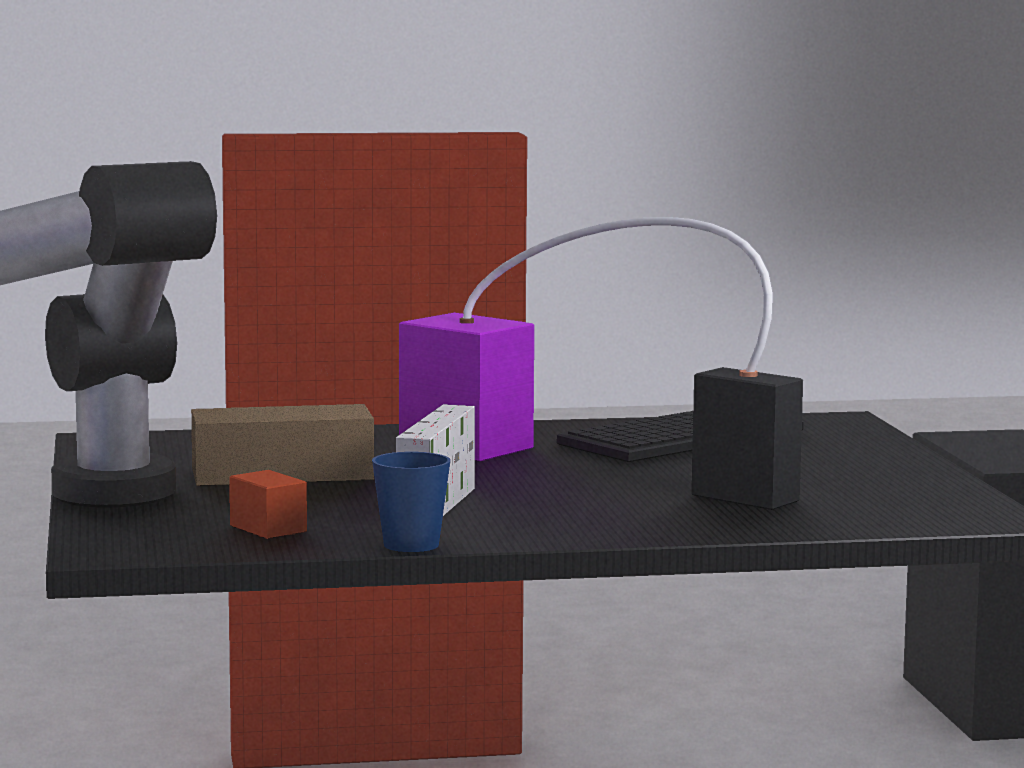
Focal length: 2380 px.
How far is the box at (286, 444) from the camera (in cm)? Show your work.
True span ≈ 20.5 cm
Endpoints: (192, 447), (373, 442)
Span in the image = √((373 − 192)² + (447 − 442)²) = 181 px
Depth = focal length × true span / span in the image = 2380 × 20.5 / 181 = 269.6 cm
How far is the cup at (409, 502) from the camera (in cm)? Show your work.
True span ≈ 6.7 cm
Endpoints: (378, 502), (444, 502)
Span in the image = 444 − 378 = 66 px
Depth = focal length × true span / span in the image = 2380 × 6.7 / 66 = 241.6 cm
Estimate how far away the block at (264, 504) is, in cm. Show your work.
True span ≈ 8.3 cm
Endpoints: (230, 504), (306, 504)
Span in the image = 306 − 230 = 76 px
Depth = focal length × true span / span in the image = 2380 × 8.3 / 76 = 259.9 cm
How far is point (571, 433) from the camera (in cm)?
290.9
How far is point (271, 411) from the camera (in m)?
2.739
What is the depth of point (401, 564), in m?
2.384
